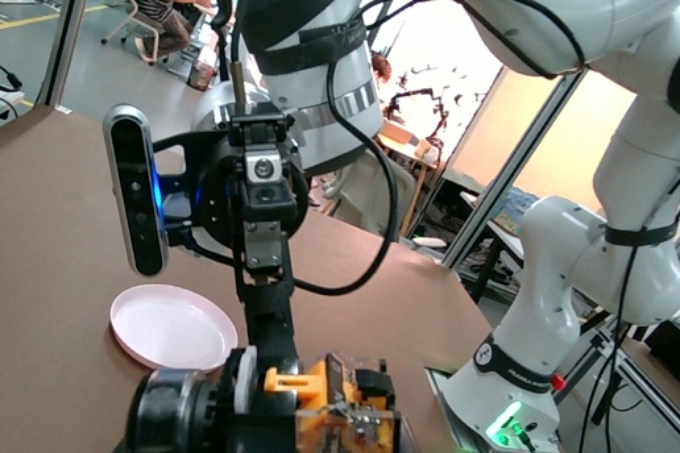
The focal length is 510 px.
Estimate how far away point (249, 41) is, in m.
0.41
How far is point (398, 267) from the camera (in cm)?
137.7
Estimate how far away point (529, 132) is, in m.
1.38
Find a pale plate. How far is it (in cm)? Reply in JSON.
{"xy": [169, 327], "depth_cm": 73.6}
